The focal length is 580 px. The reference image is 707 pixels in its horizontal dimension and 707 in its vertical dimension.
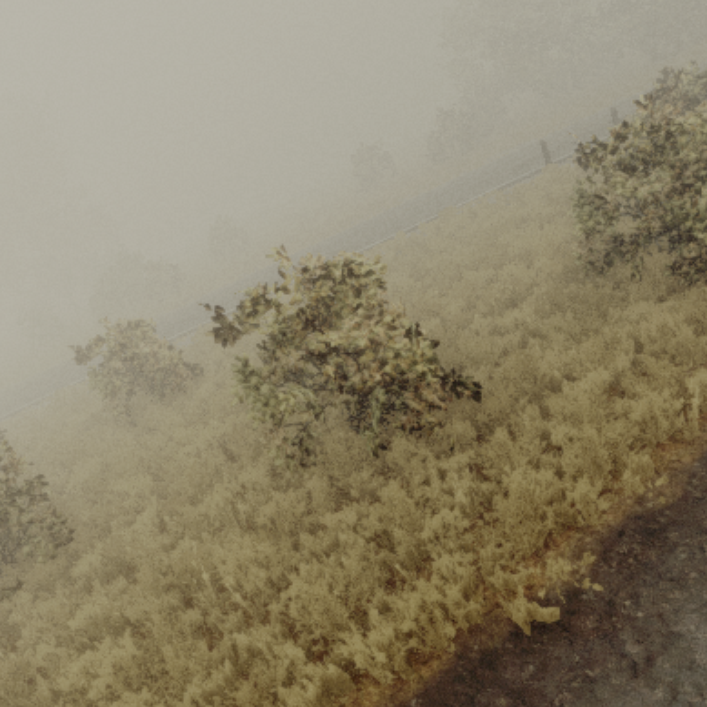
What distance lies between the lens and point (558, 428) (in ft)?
20.8

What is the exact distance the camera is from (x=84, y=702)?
5123 mm

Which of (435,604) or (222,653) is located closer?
(435,604)

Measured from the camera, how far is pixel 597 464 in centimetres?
607

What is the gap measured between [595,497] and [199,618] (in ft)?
13.4

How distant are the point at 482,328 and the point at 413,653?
6.00 meters

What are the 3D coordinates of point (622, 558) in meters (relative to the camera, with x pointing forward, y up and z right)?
(5.10, -1.75, 2.24)

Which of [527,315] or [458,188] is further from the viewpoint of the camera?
[458,188]

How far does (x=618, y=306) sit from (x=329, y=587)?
6.12 meters

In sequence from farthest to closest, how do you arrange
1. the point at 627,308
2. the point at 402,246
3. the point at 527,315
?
the point at 402,246, the point at 527,315, the point at 627,308

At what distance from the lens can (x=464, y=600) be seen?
15.9 feet

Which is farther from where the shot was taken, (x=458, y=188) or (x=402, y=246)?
(x=458, y=188)

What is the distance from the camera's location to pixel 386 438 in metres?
7.83

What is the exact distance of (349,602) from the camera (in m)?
5.30

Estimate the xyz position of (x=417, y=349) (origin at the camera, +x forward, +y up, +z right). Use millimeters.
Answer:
(6829, 24, 700)

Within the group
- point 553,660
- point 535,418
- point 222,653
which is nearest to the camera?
point 553,660

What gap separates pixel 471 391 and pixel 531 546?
222 cm

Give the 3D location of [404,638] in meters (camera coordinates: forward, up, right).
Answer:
(4.85, -2.41, 0.41)

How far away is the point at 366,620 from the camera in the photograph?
5.38m

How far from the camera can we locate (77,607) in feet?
22.2
